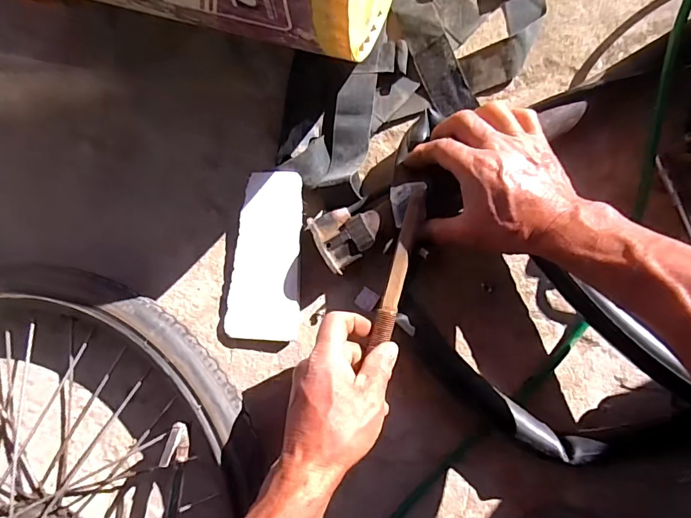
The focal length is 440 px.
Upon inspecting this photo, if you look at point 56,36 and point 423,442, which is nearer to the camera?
point 423,442

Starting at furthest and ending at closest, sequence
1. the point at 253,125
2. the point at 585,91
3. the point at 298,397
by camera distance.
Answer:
the point at 253,125 → the point at 585,91 → the point at 298,397

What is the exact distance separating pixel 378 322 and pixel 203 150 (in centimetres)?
27.3

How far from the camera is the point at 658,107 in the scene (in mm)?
385

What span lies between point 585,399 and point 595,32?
355 mm

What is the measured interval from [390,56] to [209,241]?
0.889 ft

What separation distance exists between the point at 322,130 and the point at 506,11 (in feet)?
0.720

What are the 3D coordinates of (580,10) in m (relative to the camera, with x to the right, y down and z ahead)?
(0.231, -0.244, 0.435)

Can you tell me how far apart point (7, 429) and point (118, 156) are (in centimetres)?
34.4

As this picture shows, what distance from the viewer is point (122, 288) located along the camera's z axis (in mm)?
458

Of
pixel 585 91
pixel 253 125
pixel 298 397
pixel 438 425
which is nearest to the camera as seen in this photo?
pixel 298 397

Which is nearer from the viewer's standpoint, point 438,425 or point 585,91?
point 585,91

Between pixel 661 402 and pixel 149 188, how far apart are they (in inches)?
21.81

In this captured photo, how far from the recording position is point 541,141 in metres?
0.378

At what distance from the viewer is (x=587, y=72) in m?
0.430

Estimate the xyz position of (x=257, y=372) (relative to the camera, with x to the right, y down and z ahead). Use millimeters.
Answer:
(-93, 119, 467)

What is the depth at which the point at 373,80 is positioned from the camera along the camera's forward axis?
450 mm

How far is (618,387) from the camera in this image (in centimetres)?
41.6

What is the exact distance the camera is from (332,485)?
0.317m

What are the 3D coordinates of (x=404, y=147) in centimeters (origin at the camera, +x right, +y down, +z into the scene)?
(5.7, -10.8, 42.6)

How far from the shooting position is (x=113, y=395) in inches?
19.11

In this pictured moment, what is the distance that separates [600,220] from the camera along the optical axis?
0.321 m

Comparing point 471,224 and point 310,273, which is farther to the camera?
point 310,273
